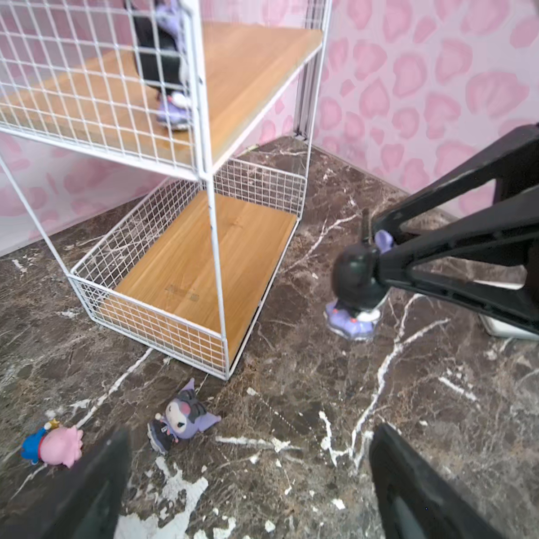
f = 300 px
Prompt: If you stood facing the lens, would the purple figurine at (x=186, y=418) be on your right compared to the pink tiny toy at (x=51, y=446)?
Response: no

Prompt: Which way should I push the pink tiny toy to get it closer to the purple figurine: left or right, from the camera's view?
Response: right

